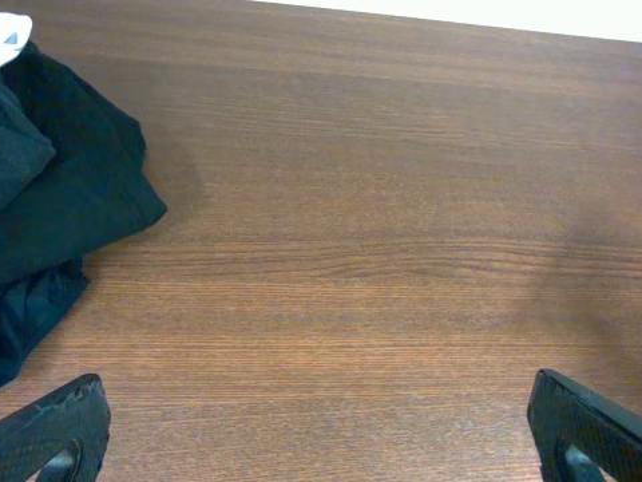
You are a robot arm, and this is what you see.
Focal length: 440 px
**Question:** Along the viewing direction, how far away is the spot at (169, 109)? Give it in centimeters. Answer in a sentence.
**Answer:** I'd estimate 45.2 centimetres.

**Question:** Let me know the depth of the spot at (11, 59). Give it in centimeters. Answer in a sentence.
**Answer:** I'd estimate 34.6 centimetres.

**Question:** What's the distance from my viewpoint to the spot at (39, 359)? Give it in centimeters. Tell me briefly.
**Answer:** Maybe 30.2 centimetres.

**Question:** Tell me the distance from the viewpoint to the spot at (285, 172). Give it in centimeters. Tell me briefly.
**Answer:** 42.8 centimetres, roughly.

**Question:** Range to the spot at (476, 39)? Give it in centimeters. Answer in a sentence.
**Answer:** That's 61.0 centimetres.

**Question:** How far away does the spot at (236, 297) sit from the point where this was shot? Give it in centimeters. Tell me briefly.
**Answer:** Around 35.0 centimetres.

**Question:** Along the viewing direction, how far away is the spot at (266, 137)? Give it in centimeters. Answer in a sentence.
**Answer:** It's 45.1 centimetres away.

